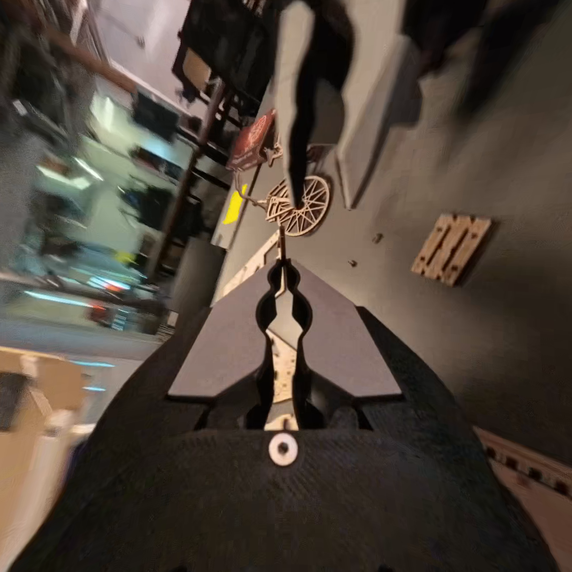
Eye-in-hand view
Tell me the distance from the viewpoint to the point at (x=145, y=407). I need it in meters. about 0.061m
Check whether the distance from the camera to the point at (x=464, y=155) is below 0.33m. yes
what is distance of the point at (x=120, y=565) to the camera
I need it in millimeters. about 37mm
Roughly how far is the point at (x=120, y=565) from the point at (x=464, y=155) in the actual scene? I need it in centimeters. about 20.0cm
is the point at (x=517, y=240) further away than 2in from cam yes
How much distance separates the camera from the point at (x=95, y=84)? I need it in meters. about 4.518m
